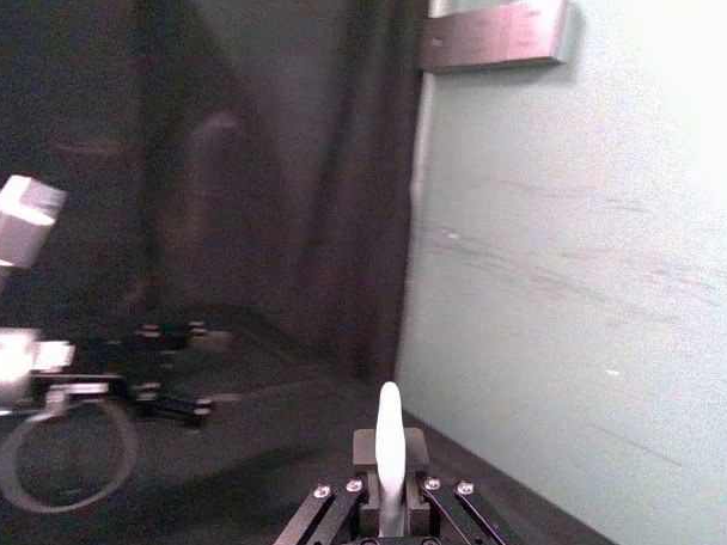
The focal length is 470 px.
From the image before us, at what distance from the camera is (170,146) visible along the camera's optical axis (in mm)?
784

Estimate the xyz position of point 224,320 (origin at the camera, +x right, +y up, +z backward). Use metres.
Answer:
(-0.247, -0.086, -0.830)

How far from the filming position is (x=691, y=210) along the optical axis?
0.613 metres

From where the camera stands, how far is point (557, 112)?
72.9 cm

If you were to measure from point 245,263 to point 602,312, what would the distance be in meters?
0.621

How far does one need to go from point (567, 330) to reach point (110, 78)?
0.813 metres

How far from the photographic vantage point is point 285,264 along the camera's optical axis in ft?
3.040

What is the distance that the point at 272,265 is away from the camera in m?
0.921

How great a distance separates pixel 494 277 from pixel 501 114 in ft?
0.924

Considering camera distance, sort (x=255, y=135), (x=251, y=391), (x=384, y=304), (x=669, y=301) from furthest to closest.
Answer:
1. (x=384, y=304)
2. (x=255, y=135)
3. (x=669, y=301)
4. (x=251, y=391)

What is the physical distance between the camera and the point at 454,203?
886mm

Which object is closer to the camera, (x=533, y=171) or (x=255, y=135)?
(x=533, y=171)

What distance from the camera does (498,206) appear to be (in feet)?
2.689

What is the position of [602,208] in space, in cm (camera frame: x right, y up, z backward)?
(35.0, 9.4, -69.3)

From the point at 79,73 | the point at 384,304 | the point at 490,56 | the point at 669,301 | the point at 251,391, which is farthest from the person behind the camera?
the point at 384,304

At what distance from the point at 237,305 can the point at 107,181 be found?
1.053 feet

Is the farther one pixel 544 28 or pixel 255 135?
pixel 255 135

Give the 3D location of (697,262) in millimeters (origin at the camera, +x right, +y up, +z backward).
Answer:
(433, 13, -612)

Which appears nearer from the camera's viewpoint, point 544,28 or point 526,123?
point 544,28

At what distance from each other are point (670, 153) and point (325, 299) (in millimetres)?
628

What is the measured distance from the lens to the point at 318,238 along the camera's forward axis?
927 millimetres

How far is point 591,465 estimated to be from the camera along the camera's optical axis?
0.732 meters

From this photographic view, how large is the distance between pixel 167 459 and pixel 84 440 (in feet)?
0.306
